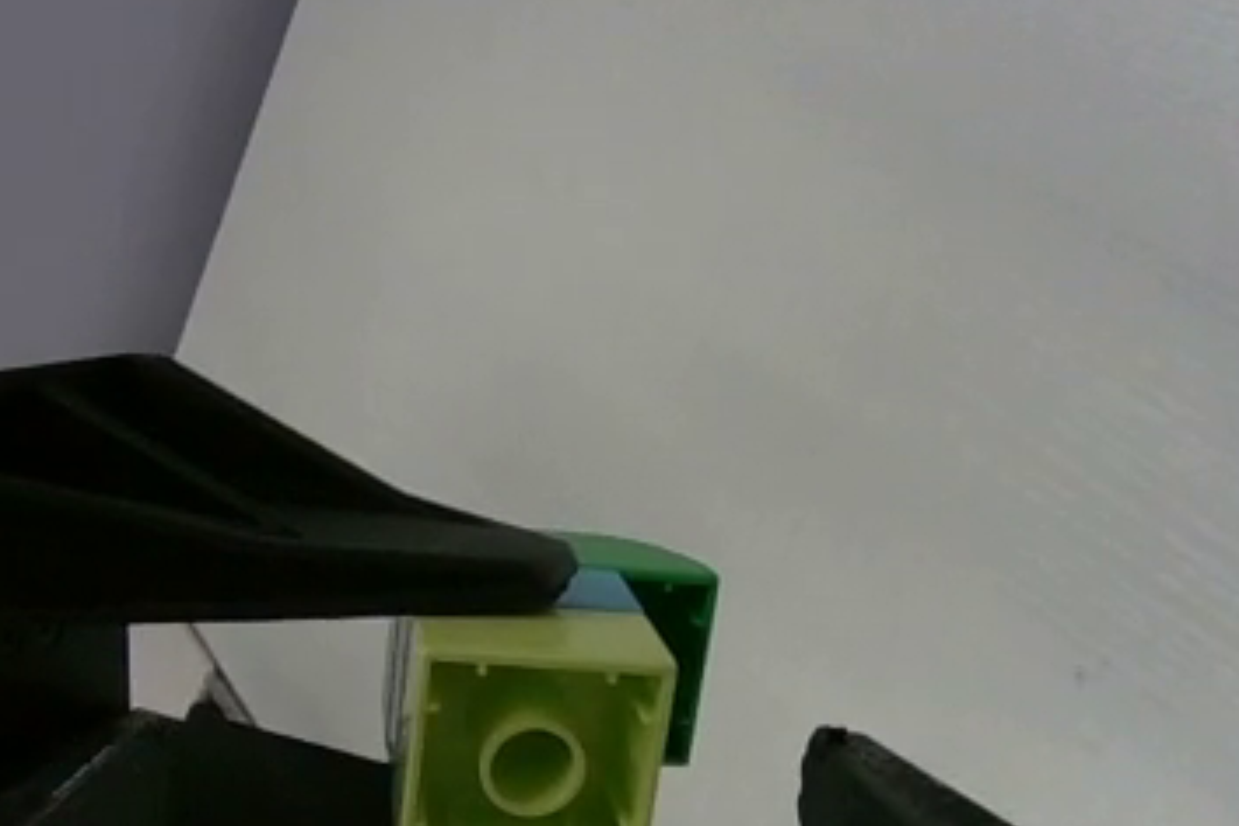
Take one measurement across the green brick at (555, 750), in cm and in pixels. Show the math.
Real size ~ 3.1 cm
Edges: (397, 750), (659, 750)
Size in the image = 659 - 397 = 262 px
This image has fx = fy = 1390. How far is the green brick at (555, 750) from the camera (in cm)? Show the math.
Depth = focal length * real size / size in the image = 1390 * 3.1 / 262 = 16.4 cm
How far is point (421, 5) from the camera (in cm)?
59.1
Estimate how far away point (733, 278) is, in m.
0.447
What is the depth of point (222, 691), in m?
0.684
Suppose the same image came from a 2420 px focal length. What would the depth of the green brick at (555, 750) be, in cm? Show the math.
Depth = focal length * real size / size in the image = 2420 * 3.1 / 262 = 28.6 cm
